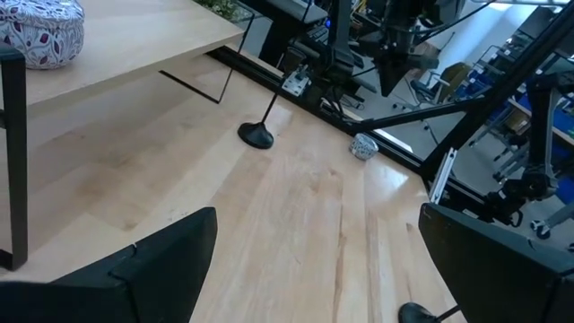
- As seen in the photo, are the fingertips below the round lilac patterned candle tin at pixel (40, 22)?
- Yes.
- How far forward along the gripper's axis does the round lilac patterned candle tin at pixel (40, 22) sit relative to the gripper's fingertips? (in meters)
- That'd be 0.083 m.
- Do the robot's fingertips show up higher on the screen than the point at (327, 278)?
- Yes.
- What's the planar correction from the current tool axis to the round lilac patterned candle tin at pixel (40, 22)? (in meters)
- It's 0.151 m left and 0.075 m up in the gripper's frame.
